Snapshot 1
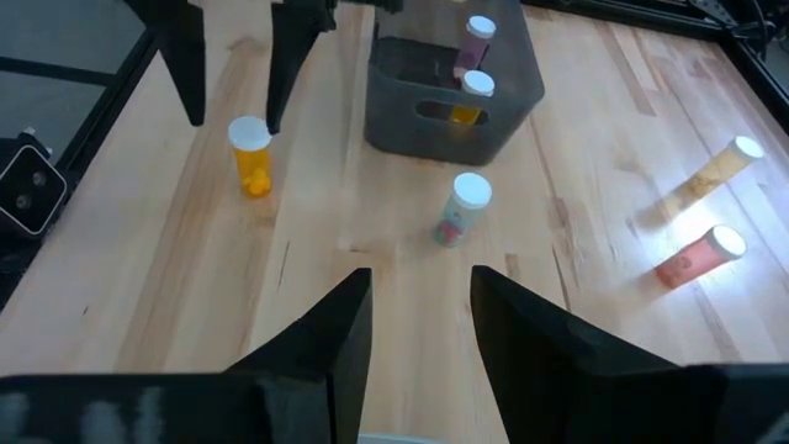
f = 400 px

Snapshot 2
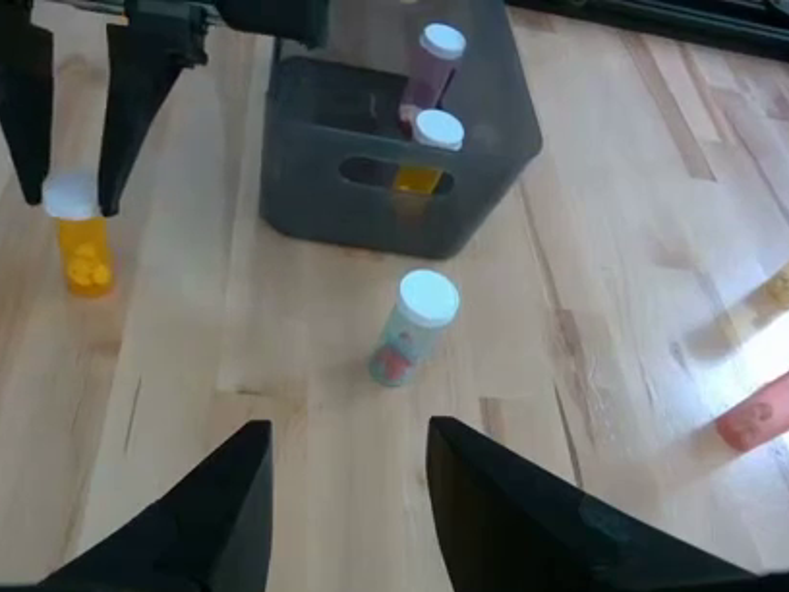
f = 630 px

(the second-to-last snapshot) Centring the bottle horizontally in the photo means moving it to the right.
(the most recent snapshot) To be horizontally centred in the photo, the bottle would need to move right.
